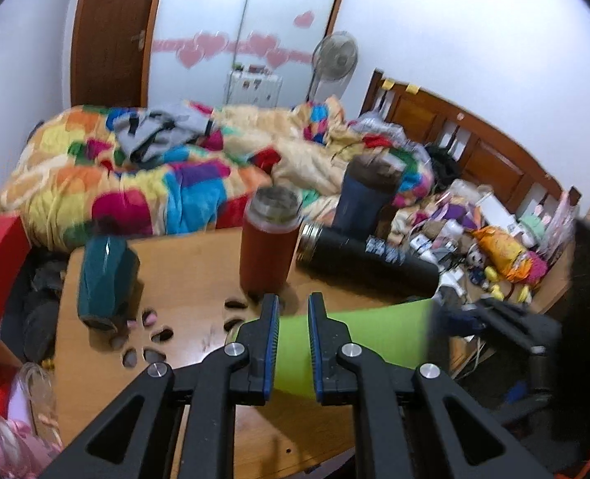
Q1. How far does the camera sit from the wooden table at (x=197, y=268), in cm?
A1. 31.8cm

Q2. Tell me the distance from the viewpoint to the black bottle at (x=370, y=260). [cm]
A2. 32.4cm

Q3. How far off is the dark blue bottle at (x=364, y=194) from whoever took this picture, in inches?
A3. 12.9in

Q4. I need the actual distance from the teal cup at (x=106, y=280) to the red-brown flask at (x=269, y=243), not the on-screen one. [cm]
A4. 17.5cm

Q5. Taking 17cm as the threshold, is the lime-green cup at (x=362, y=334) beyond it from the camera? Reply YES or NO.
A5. NO

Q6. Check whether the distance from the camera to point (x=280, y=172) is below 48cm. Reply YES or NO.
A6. NO

